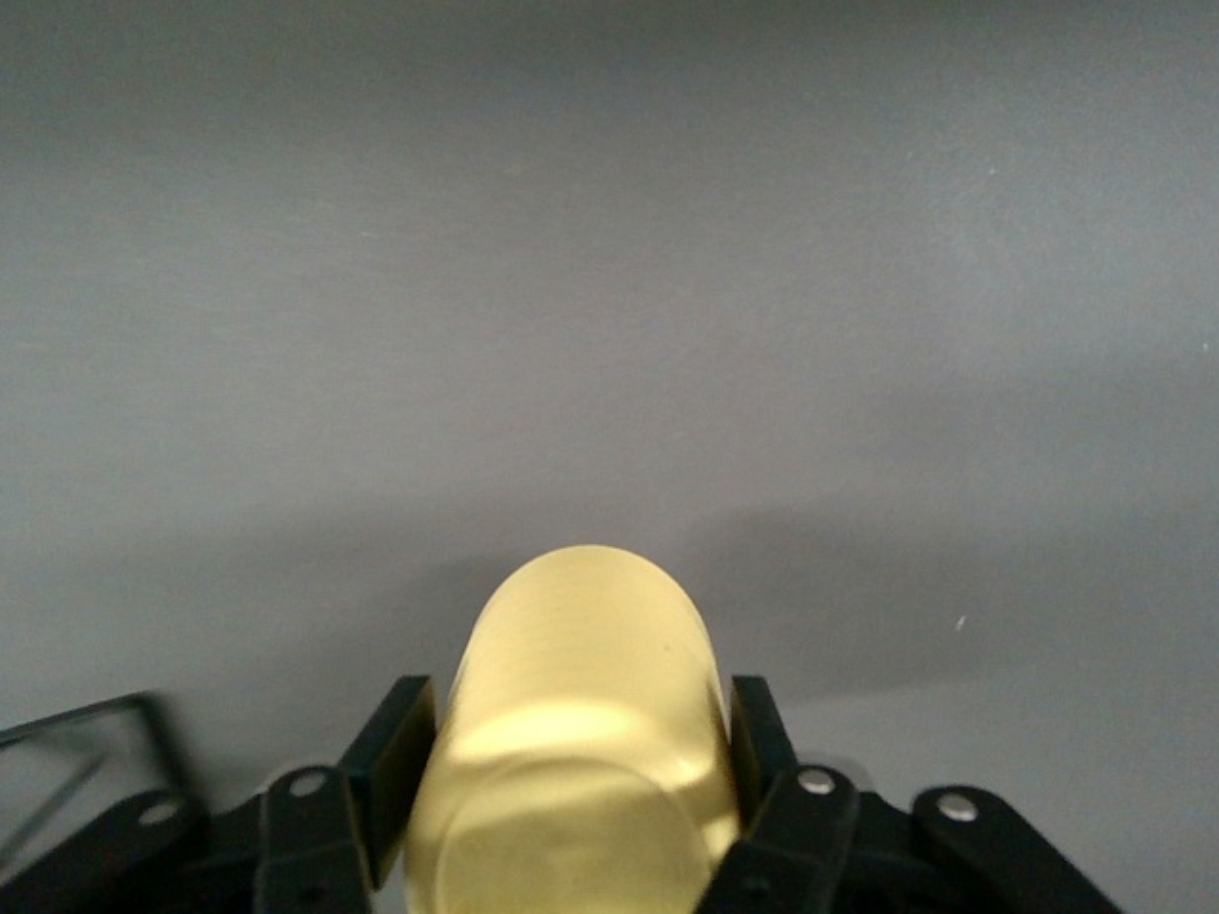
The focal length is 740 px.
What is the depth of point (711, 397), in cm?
28.9
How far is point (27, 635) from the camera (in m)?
0.31
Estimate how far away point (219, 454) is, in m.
0.30
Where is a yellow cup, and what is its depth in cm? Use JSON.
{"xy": [578, 785], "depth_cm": 11.9}
